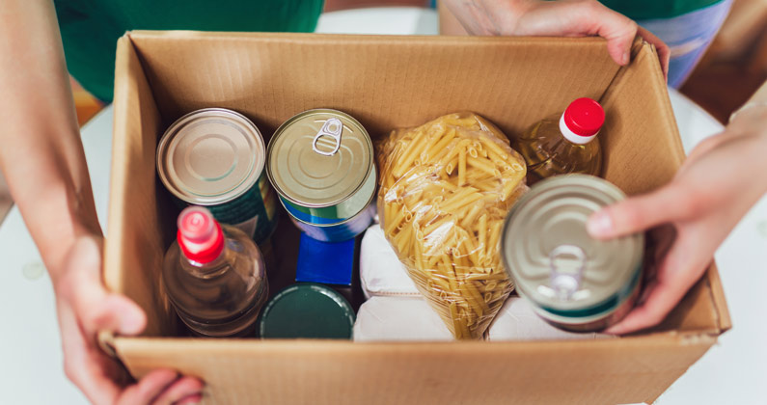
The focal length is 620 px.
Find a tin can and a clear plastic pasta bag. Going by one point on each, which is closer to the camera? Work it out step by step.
Tin can: pixel (570, 254), depth ≈ 39.0 cm
Clear plastic pasta bag: pixel (451, 213), depth ≈ 49.6 cm
Compare the depths: 39.0 < 49.6
Answer: tin can
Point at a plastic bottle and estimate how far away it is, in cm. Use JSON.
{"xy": [214, 277], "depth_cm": 47.3}
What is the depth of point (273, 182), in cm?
50.9
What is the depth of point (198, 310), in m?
0.48
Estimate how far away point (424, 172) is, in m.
0.52
